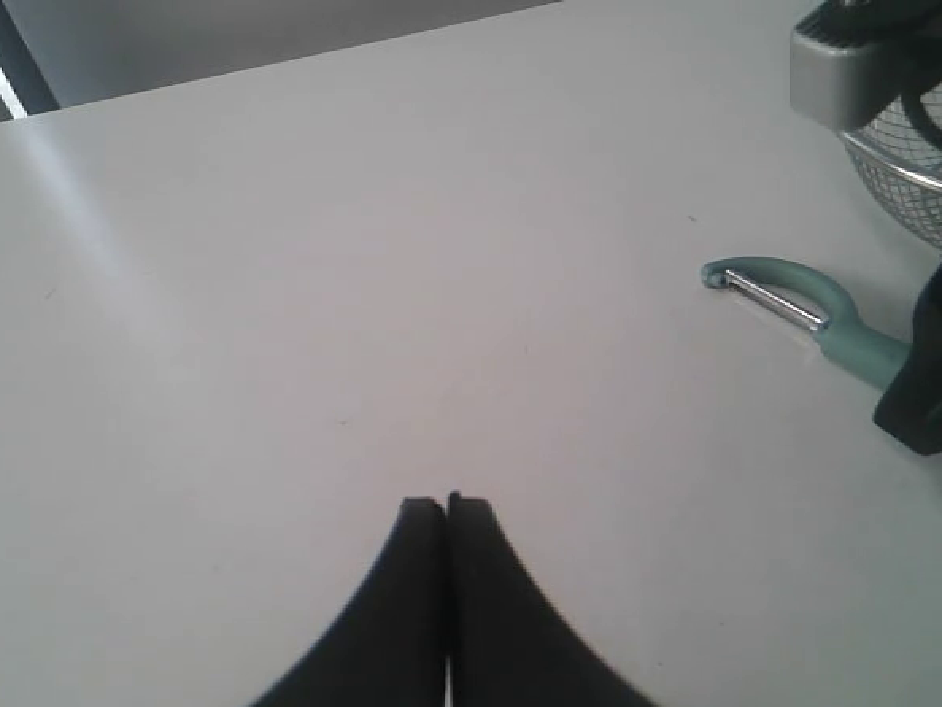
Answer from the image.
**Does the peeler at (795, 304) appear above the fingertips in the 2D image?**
yes

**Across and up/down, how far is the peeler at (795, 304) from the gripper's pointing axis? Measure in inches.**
right: 6.1, then down: 1.2

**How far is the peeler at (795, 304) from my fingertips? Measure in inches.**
10.8

